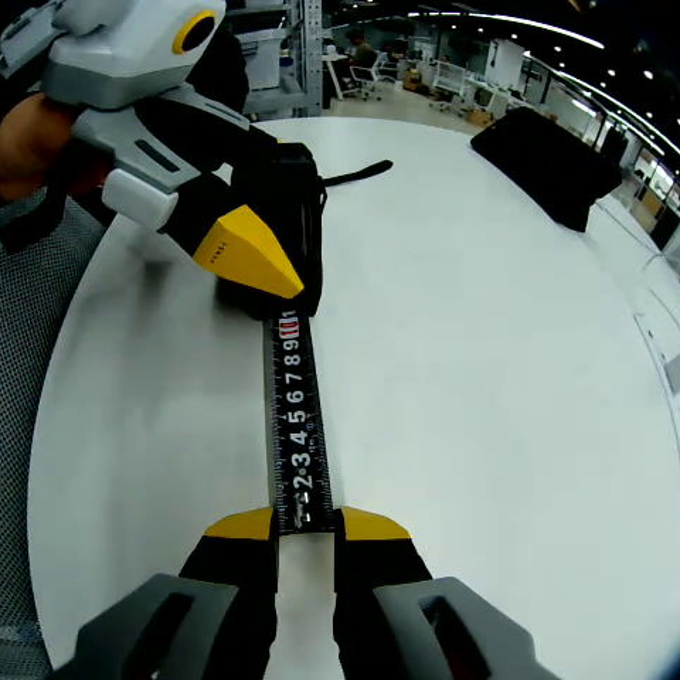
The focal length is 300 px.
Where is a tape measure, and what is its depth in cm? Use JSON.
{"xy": [302, 496], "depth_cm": 10.8}
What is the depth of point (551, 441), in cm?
13.4
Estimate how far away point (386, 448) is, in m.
0.141
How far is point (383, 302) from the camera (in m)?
0.184
